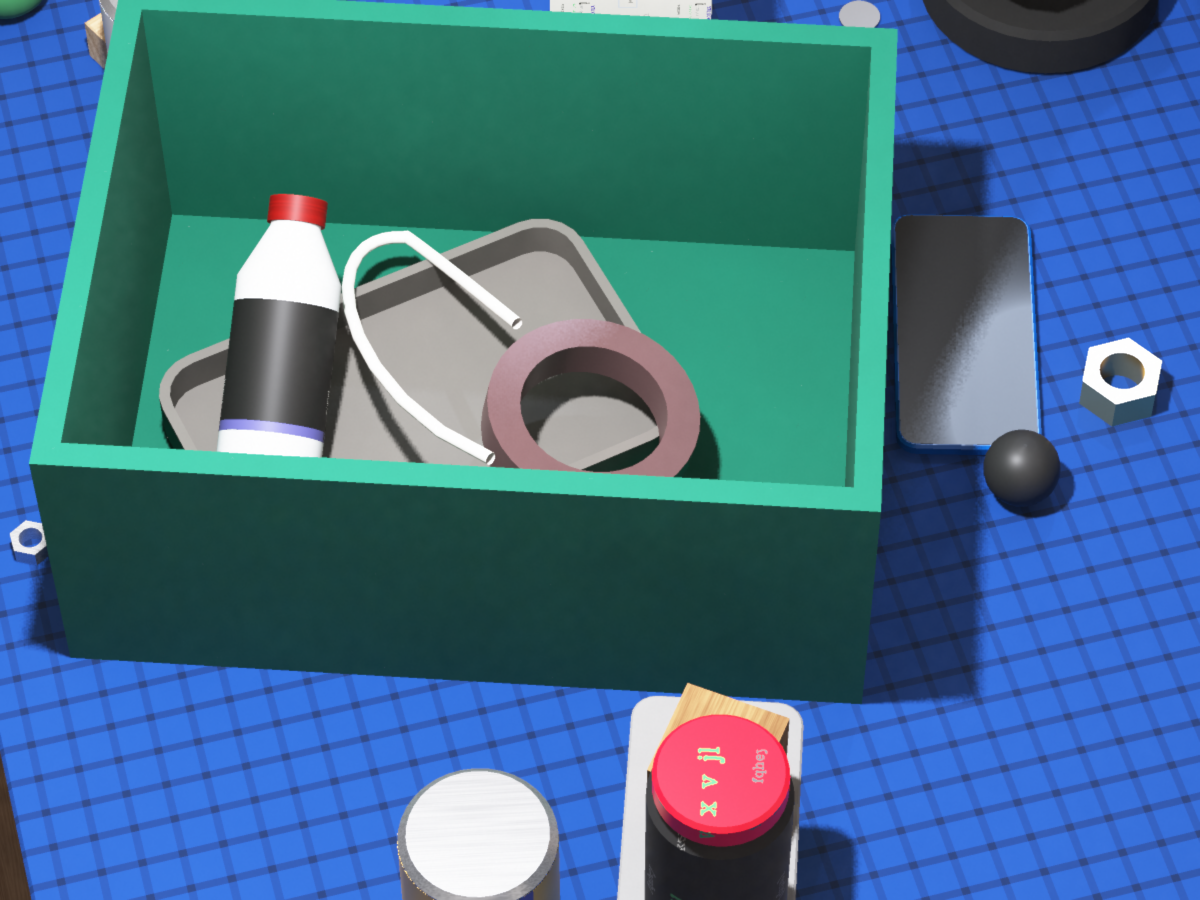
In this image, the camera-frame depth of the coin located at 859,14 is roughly 2.20 m.
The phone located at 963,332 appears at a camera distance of 2.06 m.
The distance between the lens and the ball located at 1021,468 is 1.97 m.
